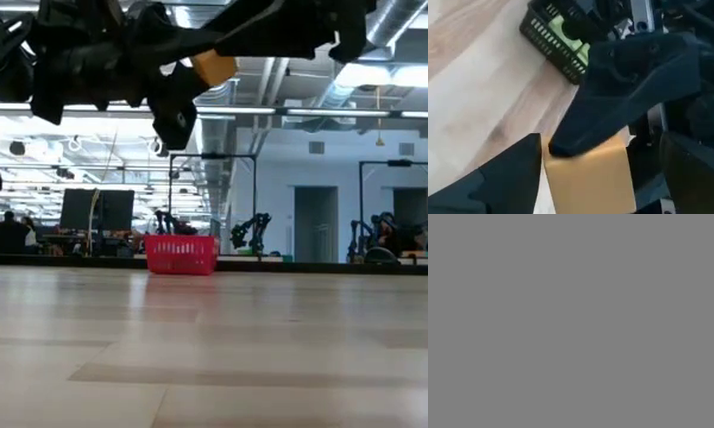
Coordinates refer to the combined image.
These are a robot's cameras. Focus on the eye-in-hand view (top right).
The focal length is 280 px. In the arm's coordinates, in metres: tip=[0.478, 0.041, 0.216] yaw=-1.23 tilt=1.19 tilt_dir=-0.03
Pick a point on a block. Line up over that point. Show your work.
Block: at (589, 177)
Spot straight below the gripper: (603, 144)
Error right in the picture ≈ -0.002 m
Error up in the picture ≈ -0.013 m
Picture right, in the arm's axes = (cos(yaw), sin(yaw)) = (cos(-1.23), sin(-1.23)) = (0.334, -0.942)
Picture up, in the arm's axes = (-sin(yaw), cos(yaw)) = (0.942, 0.334)
Move = error right × picture right + error up × picture up = -0.002 × (0.334, -0.942) + (-0.013) × (0.942, 0.334) = (-0.013, -0.002) m
Target = tip + move = (0.478, 0.041) + (-0.013, -0.002) = (0.465, 0.039) m
Distance to move = √((-0.013)² + (-0.002)²) = 0.013 m
Lined up already (within 0.02 m)? 0.013 < 0.02, so yes
